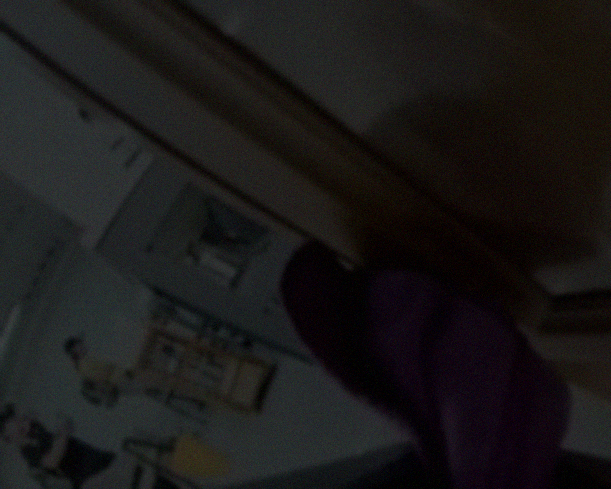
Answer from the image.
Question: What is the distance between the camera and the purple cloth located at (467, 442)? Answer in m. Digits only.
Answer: 0.08

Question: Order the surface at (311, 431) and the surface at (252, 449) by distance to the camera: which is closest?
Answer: surface at (311, 431)

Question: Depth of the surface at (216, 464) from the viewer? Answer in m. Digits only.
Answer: 2.24

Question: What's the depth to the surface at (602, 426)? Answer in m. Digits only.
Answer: 0.39

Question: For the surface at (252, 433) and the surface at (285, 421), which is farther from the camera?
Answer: surface at (252, 433)

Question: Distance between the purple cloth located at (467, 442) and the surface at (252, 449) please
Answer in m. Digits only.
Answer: 2.11

